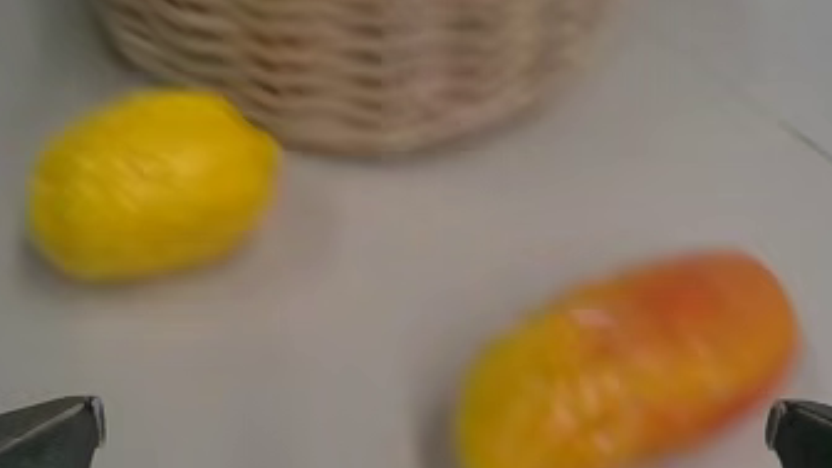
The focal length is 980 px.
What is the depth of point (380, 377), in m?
0.299
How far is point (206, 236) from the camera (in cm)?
28.2
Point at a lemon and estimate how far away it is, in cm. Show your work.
Location: (152, 186)
Edge pixels: (30, 184), (273, 184)
Span in the image = 273 - 30 = 243 px
Real span: about 6.9 cm
Depth = focal length * real span / span in the image = 980 * 6.9 / 243 = 27.8 cm
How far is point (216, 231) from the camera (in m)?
0.284
